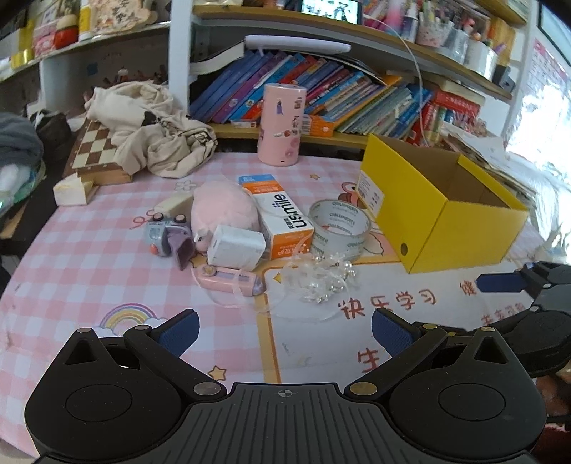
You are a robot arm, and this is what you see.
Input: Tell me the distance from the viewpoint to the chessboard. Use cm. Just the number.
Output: 38.3
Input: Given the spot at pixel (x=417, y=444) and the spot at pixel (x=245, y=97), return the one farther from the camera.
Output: spot at pixel (x=245, y=97)
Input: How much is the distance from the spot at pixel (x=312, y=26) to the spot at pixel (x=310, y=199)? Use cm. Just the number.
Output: 43.5
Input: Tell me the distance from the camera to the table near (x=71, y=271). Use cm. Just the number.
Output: 25.8
